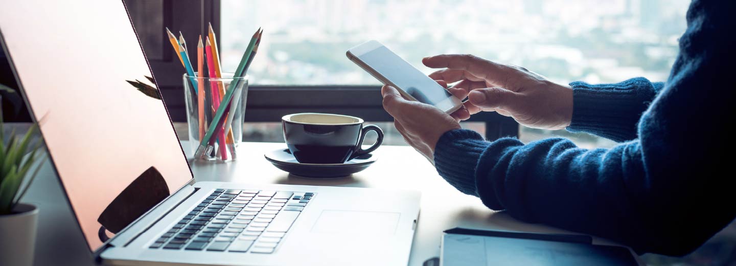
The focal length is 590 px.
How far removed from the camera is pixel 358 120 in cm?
86

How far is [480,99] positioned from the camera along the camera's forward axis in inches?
31.0

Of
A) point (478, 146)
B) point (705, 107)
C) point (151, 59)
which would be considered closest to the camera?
point (705, 107)

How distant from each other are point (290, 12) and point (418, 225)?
0.91 metres

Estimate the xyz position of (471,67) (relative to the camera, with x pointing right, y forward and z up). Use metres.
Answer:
(0.16, 0.92, 0.10)

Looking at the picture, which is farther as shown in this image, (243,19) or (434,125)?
(243,19)

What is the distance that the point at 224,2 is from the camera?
1.39m

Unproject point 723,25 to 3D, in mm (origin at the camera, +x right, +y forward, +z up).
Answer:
(300, 500, 90)

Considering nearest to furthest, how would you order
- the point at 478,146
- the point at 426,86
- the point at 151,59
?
1. the point at 478,146
2. the point at 426,86
3. the point at 151,59

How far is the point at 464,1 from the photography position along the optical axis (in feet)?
4.50

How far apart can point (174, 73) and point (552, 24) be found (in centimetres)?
88

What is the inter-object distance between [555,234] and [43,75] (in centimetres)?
47

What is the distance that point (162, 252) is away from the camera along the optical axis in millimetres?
471

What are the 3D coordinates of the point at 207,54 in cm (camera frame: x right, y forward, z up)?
(-25, 92, 12)

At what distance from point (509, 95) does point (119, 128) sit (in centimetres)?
52

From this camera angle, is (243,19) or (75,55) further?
(243,19)

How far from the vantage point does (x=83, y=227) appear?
1.55 ft

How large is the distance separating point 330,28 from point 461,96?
1.84ft

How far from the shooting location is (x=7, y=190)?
0.43 metres

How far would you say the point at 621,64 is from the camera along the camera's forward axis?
1.38 meters

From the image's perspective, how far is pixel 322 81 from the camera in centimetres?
143

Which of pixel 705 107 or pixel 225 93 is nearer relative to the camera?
pixel 705 107

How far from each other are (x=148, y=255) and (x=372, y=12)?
1015 millimetres
